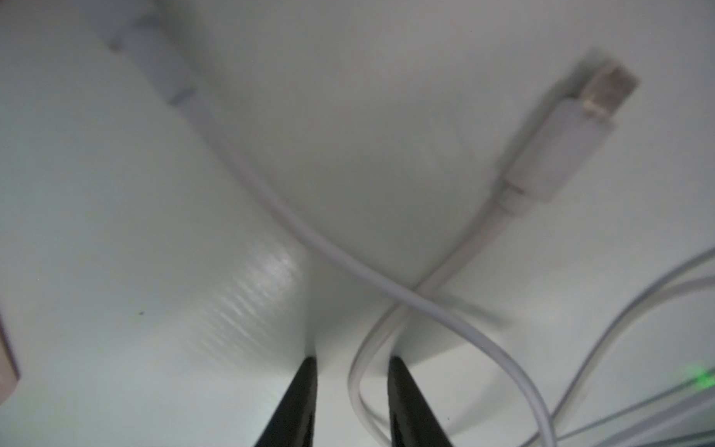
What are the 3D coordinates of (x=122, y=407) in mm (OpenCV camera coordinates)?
(-99, 72, 107)

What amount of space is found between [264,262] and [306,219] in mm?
18

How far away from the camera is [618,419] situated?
11.4 cm

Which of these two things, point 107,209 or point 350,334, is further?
point 350,334

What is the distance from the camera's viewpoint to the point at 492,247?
0.070 m

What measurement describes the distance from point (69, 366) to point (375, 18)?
0.475ft

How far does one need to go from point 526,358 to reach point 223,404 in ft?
0.389

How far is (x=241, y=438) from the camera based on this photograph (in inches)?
4.74

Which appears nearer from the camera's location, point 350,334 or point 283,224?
point 283,224

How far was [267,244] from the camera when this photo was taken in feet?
0.224

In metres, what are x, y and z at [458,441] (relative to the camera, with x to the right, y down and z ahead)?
(0.047, 0.095, 0.123)

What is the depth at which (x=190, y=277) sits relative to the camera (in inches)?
2.88

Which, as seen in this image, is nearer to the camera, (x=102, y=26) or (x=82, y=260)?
(x=102, y=26)

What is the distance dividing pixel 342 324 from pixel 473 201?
0.052 metres

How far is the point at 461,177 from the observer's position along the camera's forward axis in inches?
2.37

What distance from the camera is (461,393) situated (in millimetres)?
104

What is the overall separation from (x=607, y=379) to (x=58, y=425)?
23.0cm

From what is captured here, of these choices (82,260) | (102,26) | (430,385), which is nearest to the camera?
(102,26)

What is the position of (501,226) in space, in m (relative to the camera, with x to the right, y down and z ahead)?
(0.036, 0.001, 0.067)

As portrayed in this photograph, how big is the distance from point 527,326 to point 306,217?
0.254ft

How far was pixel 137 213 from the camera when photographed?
0.063m

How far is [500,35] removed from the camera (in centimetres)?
4.7

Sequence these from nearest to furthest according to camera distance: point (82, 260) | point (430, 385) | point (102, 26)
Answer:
1. point (102, 26)
2. point (82, 260)
3. point (430, 385)
